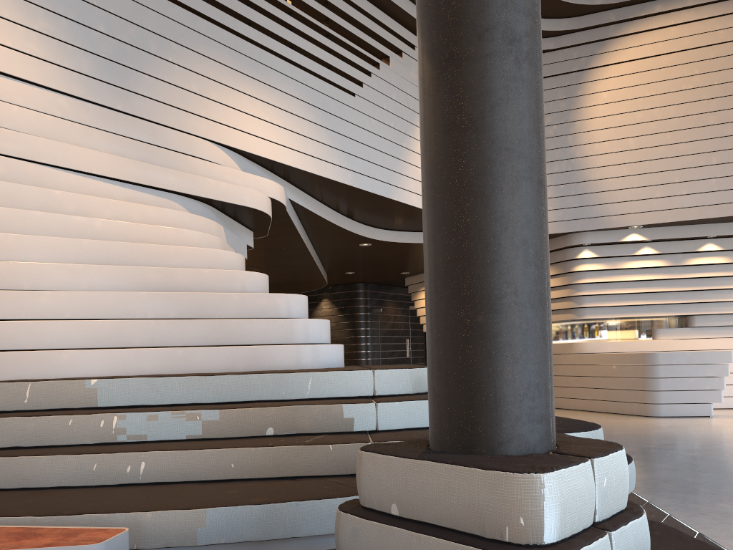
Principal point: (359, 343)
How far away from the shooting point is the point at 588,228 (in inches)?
360

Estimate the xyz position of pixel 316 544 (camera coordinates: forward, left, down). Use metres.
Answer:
(2.84, 0.19, 0.91)

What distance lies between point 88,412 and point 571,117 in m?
8.31

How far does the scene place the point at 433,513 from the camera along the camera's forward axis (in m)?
1.68

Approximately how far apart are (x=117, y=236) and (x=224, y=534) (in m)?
2.54

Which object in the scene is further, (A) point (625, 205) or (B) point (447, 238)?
(A) point (625, 205)

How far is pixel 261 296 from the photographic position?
4.28 m

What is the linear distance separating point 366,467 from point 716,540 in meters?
2.32

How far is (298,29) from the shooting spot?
21.1 ft

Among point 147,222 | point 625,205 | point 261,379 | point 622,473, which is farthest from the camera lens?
point 625,205

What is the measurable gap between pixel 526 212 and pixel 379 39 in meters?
6.90

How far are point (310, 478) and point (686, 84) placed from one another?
8.36 meters

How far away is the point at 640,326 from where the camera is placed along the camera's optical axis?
10.1m

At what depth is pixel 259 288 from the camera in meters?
4.57

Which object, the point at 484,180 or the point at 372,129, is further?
the point at 372,129

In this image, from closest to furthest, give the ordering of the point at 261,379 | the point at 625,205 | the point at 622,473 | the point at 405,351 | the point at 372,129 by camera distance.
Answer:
the point at 622,473 → the point at 261,379 → the point at 372,129 → the point at 625,205 → the point at 405,351

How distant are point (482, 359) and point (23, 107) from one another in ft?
12.8

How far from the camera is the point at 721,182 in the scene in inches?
334

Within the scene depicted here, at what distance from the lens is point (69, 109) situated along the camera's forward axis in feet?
14.6

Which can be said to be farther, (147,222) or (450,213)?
(147,222)

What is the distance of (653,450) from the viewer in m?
6.00

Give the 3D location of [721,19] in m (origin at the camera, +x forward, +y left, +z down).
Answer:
(8.48, -4.86, -4.34)

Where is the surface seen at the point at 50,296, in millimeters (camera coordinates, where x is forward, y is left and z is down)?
(3782, 1850, -278)
